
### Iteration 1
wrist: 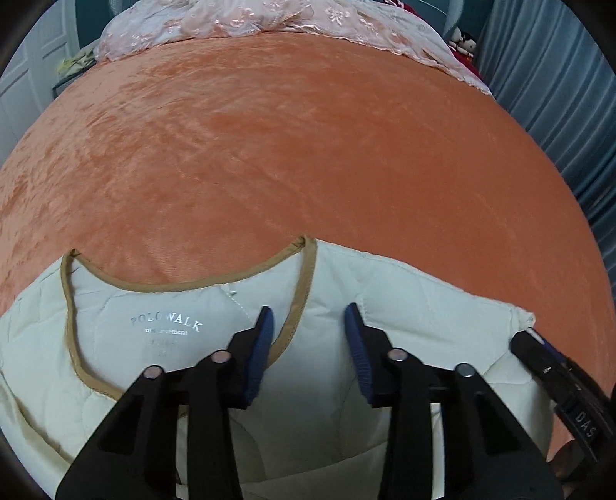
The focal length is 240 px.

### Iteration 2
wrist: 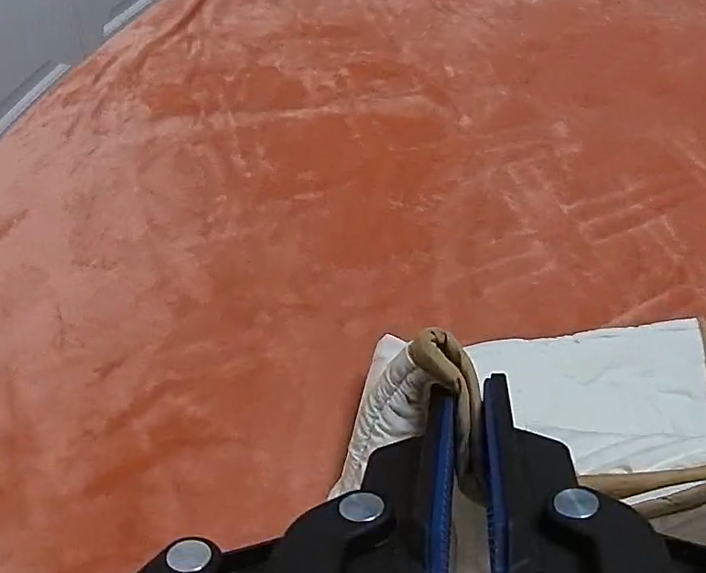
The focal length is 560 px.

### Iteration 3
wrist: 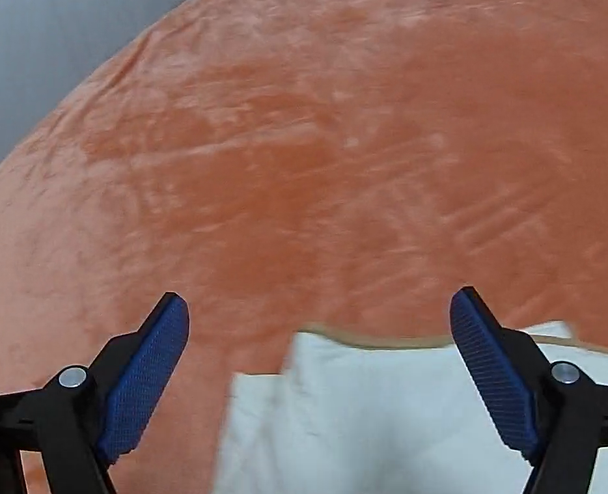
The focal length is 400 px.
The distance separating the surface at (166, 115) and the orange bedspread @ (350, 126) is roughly 180 mm.
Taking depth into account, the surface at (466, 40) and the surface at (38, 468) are 615 mm apart.
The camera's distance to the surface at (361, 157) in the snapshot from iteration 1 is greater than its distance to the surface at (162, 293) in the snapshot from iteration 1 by 88 mm.
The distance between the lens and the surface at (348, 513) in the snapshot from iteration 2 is 79 mm.
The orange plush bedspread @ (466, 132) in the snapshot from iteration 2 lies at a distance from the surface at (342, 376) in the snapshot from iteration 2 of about 220 mm.
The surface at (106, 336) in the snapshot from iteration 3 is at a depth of 235 mm.
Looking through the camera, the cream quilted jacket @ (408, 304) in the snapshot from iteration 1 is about 119 mm away.
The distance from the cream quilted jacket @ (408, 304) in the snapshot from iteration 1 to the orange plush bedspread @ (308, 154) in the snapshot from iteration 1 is 145 mm.
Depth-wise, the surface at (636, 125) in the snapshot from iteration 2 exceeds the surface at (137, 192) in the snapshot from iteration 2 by 72 mm.
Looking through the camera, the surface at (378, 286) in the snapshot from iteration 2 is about 321 mm away.
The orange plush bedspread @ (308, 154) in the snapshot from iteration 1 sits 193 mm from the camera.
